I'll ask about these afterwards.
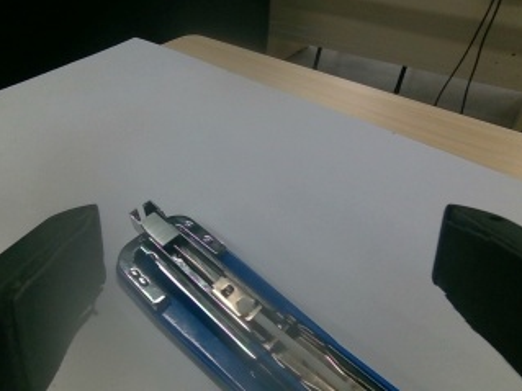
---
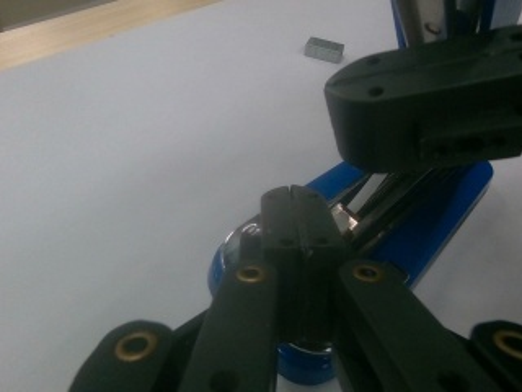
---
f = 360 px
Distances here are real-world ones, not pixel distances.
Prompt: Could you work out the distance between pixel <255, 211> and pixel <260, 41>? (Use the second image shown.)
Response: 14.8 centimeters

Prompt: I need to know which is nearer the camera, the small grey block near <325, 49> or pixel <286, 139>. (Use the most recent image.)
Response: Pixel <286, 139>

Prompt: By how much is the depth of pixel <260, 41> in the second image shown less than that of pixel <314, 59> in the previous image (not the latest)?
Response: 128.3 centimeters

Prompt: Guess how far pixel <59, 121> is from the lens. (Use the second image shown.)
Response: 18.4 centimeters

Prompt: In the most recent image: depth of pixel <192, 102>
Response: 19.9 centimeters

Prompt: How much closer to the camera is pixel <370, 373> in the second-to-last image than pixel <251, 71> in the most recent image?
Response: 8.3 centimeters

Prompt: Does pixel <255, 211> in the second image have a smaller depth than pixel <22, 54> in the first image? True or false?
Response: True

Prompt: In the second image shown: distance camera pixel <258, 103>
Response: 20.2 centimeters

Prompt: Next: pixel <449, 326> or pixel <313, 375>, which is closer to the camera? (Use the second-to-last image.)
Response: Pixel <313, 375>

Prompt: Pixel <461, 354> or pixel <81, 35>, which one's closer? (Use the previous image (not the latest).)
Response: Pixel <461, 354>

